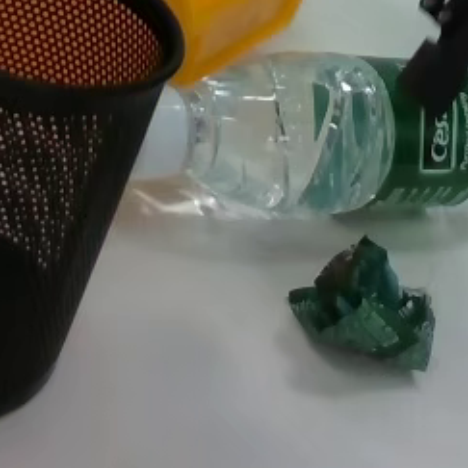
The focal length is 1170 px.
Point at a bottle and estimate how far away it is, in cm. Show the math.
Pixel: (287, 133)
Endpoints: (333, 54), (333, 212)
Span in pixels = 212 - 54 = 158 px
Physical span ≈ 5.9 cm
Depth = focal length · physical span / span in pixels = 1170 · 5.9 / 158 = 43.7 cm
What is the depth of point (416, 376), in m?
0.386
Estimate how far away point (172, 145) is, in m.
0.380
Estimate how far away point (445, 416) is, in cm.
37.3
